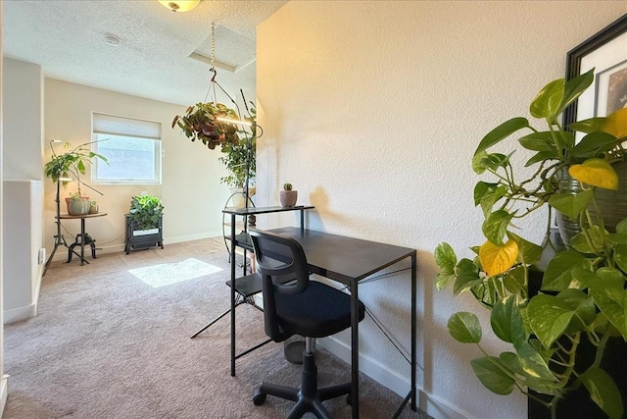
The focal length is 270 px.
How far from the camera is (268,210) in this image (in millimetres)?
1687

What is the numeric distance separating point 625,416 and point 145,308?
2.98 meters

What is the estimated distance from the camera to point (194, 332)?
7.00 ft

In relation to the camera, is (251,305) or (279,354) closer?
(279,354)

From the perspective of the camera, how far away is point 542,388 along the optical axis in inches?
21.9

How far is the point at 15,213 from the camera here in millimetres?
2219

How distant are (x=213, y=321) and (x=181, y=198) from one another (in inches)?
140

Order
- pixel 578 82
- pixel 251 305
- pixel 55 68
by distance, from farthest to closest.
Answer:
1. pixel 55 68
2. pixel 251 305
3. pixel 578 82

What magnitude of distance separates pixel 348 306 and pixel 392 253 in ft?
1.09

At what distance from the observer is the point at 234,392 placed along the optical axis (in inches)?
59.7

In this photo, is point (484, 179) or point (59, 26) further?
point (59, 26)

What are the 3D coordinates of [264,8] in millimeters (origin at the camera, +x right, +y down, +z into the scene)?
(-382, -1550, 2107)

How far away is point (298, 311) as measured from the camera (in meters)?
1.23

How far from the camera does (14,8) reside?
219cm

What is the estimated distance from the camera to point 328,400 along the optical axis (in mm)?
1455

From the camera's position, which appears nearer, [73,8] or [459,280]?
[459,280]

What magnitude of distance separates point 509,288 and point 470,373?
0.79m

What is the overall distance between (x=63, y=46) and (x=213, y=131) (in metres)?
2.24

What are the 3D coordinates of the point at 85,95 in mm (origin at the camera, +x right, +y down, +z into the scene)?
(-3376, -1684, 4047)

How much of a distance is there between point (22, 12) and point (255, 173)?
228cm

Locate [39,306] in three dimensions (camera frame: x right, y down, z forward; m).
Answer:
(-2.51, 0.89, 2.50)

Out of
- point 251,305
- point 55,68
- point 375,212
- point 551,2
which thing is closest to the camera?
point 551,2

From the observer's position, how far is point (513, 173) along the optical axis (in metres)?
1.09
